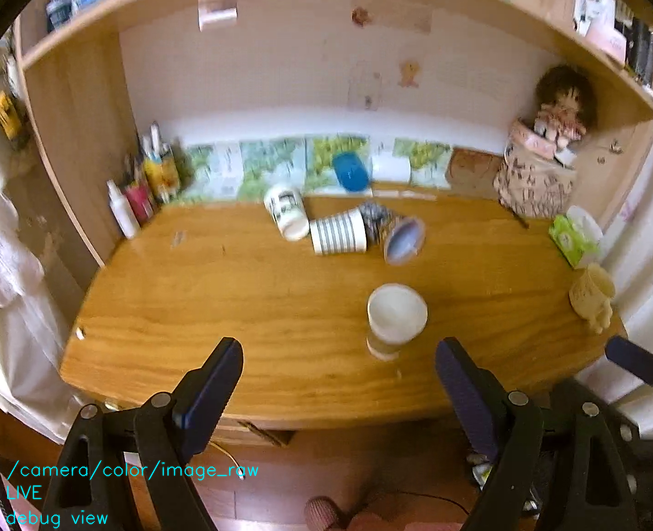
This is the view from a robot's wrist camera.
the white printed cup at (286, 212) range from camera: 49 cm
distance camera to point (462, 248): 52 cm
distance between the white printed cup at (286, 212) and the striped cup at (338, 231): 10 cm
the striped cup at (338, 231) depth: 46 cm
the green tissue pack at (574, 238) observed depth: 47 cm
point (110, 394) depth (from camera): 30 cm
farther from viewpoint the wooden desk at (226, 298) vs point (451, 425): Point (451, 425)
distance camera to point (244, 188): 64 cm
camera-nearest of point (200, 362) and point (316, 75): Point (200, 362)
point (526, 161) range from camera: 53 cm
